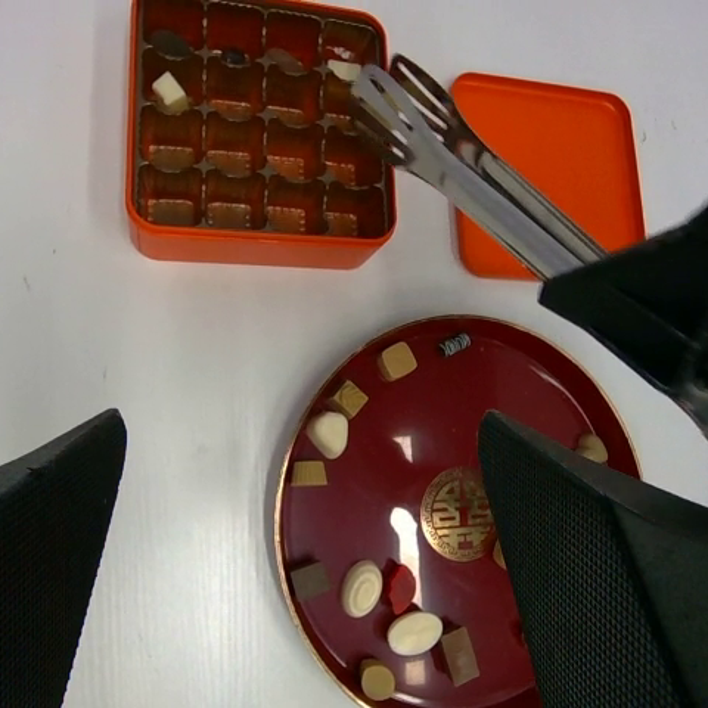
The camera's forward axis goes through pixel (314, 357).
Input: Find x, y, z, in centimeters, such that the gold round emblem is at the fingertip point plus (x, y, z) along the camera axes x right, y down, z forward.
Output: [11.0, 9.4, 29.0]
